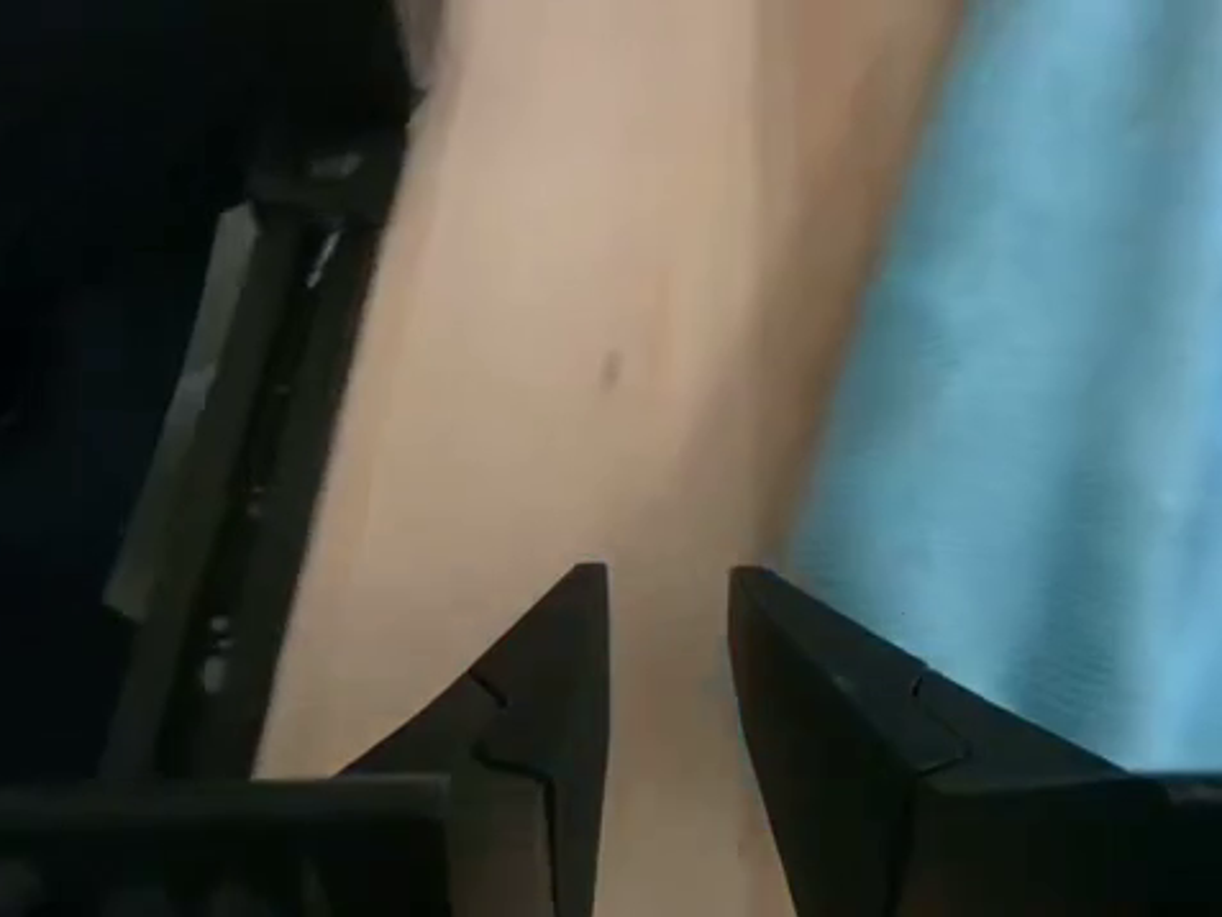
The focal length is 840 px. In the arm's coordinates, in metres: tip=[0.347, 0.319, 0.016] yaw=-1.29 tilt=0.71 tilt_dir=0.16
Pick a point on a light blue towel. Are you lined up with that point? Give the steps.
Light blue towel: at (1118, 521)
Where the gripper would land if lowered vertically: (663, 626)
Offset right in the image ≈ 0.076 m
Offset up in the image ≈ 0.018 m
Image right, in the arm's axes = (cos(yaw), sin(yaw)) = (cos(-1.29), sin(-1.29)) = (0.277, -0.961)
Image up, in the arm's axes = (-sin(yaw), cos(yaw)) = (0.961, 0.277)
Move = offset right × image right + offset up × image up = 0.076 × (0.277, -0.961) + 0.018 × (0.961, 0.277) = (0.038, -0.068) m
Goal = tip + move = (0.347, 0.319) + (0.038, -0.068) = (0.385, 0.251) m
Distance to move = √(0.038² + (-0.068)²) = 0.078 m
Lined up (within 0.02 m)? 0.078 ≥ 0.02, so no
